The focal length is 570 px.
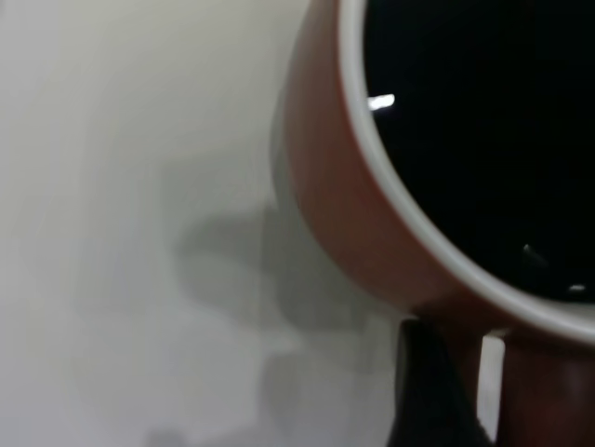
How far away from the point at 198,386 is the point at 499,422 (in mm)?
92

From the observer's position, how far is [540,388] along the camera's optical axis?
3.77 inches

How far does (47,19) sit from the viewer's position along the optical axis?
17.6 centimetres

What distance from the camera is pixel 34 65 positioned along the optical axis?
0.175 m

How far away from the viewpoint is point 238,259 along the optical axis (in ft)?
0.571

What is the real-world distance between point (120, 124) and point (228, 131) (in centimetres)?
3.3

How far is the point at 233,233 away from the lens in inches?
6.86

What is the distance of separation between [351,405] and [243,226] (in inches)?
2.50

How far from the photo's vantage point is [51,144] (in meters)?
0.175

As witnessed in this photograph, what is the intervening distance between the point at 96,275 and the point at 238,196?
0.049 m

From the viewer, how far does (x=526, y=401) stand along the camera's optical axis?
3.74 inches

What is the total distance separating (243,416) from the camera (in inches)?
6.79

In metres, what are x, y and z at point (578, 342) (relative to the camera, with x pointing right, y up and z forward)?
(0.052, -0.021, 0.109)

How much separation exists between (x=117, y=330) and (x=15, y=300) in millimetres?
32

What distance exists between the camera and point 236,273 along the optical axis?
174mm

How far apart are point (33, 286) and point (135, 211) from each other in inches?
1.49

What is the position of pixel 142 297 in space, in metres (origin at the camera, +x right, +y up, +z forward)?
(-0.049, -0.020, 0.173)

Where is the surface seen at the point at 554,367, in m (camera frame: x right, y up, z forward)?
(0.045, -0.025, 0.103)
